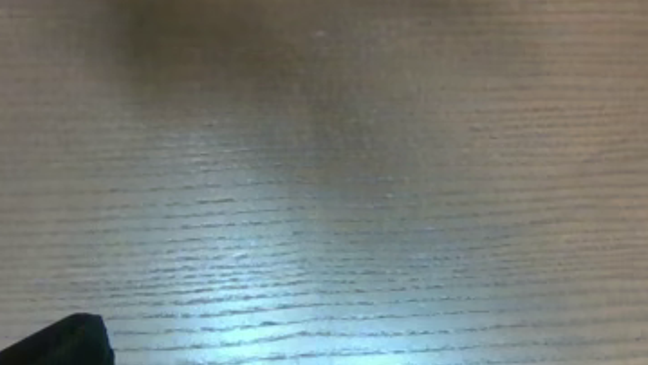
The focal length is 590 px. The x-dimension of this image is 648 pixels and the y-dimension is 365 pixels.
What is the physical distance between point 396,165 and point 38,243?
0.128 meters

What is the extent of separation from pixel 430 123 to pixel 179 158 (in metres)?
0.092

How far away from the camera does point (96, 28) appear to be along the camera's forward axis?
20.3 centimetres

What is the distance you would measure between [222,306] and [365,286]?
0.053 metres

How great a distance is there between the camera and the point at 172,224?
21.6cm

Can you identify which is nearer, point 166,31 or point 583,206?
point 166,31

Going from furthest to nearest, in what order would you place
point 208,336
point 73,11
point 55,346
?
point 208,336 → point 73,11 → point 55,346

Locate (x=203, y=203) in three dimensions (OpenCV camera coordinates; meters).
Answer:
(-0.043, 0.007, 0.216)

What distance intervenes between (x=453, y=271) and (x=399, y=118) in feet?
0.208

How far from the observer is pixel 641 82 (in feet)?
0.720

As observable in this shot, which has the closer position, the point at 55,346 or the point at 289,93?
the point at 55,346

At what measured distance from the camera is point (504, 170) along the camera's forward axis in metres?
0.221

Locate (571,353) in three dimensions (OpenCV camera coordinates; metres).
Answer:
(0.101, 0.070, 0.236)

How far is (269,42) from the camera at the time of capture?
0.208 metres

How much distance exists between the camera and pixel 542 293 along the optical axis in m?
0.231

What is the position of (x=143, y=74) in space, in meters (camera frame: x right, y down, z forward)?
(-0.062, -0.037, 0.207)

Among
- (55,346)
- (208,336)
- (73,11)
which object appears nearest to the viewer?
(55,346)

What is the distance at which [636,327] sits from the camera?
236 millimetres

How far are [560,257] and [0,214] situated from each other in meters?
0.206

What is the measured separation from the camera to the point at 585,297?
0.232 m

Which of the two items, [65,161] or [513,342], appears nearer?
[65,161]

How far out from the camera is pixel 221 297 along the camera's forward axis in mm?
222

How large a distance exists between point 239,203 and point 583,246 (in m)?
0.136
